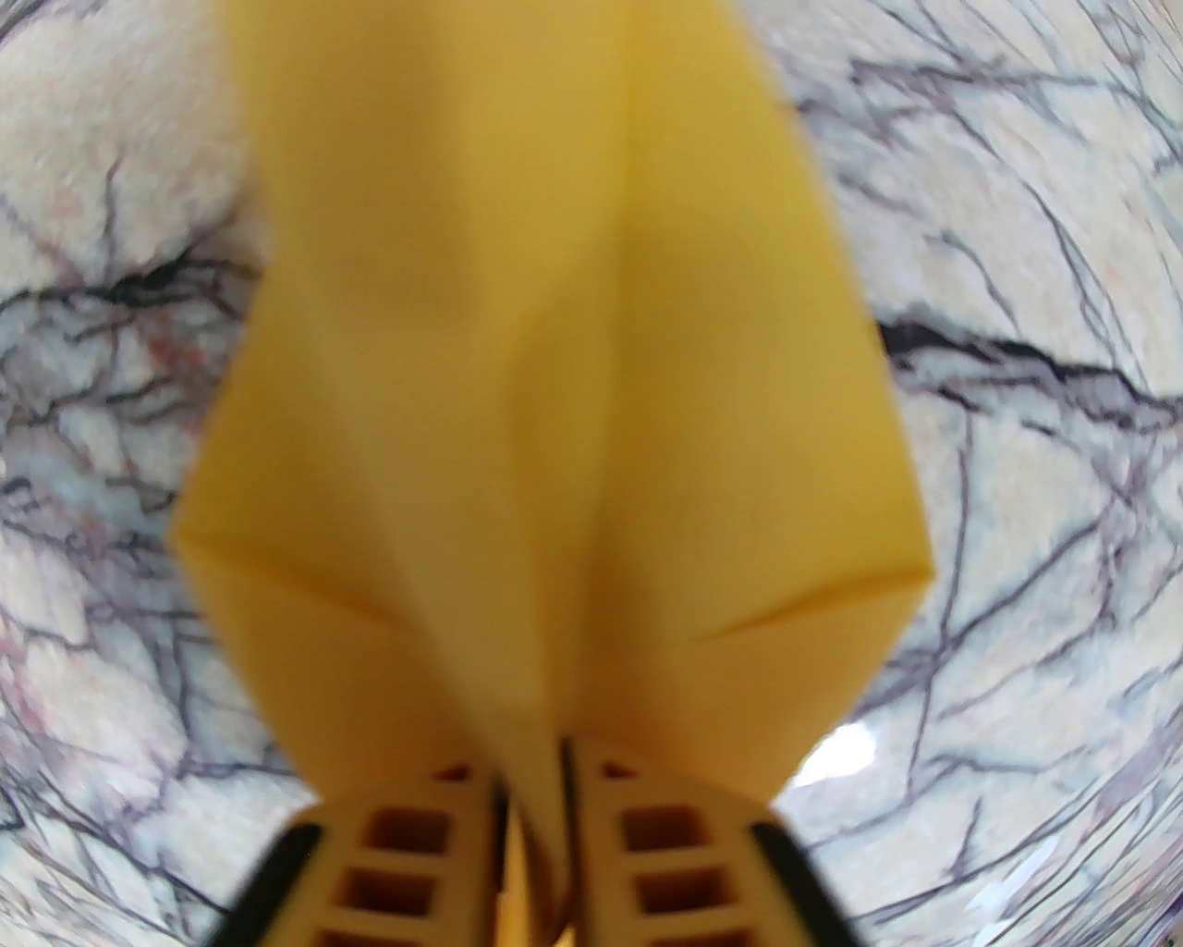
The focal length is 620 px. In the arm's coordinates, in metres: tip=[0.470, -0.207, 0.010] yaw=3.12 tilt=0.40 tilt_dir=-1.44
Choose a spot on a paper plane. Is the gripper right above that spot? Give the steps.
Paper plane: pixel (554, 370)
Going straight down, the gripper lands at: (503, 739)
Offset right in the image ≈ 0.008 m
Offset up in the image ≈ 0.057 m
Image right, in the arm's axes = (cos(yaw), sin(yaw)) = (cos(3.12), sin(3.12)) = (-1.000, 0.022)
Image up, in the arm's axes = (-sin(yaw), cos(yaw)) = (-0.022, -1.000)
Move = offset right × image right + offset up × image up = 0.008 × (-1.000, 0.022) + 0.057 × (-0.022, -1.000) = (-0.009, -0.057) m
New position = tip + move = (0.470, -0.207) + (-0.009, -0.057) = (0.461, -0.264) m
Distance to move = √((-0.009)² + (-0.057)²) = 0.058 m
Lined up (within 0.02 m)? 0.058 ≥ 0.02, so no
